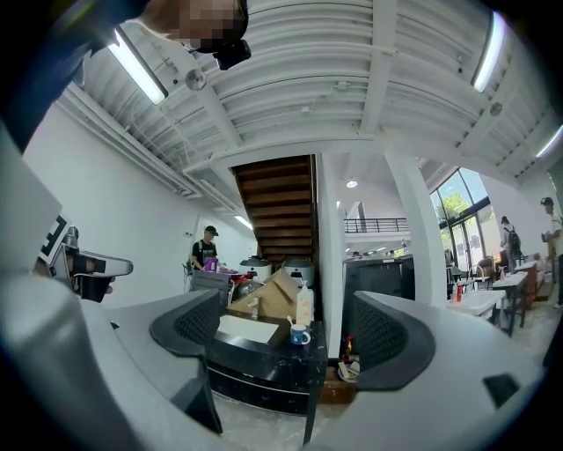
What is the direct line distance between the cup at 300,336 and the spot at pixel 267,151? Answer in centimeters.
180.6 centimeters.
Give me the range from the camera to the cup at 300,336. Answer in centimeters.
50.7 centimeters.
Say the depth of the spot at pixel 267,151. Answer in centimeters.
154.8 centimeters.
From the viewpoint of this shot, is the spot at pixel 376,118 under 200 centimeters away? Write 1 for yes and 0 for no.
1
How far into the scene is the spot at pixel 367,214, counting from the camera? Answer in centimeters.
644.5 centimeters.
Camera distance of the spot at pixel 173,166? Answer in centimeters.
188.0 centimeters.
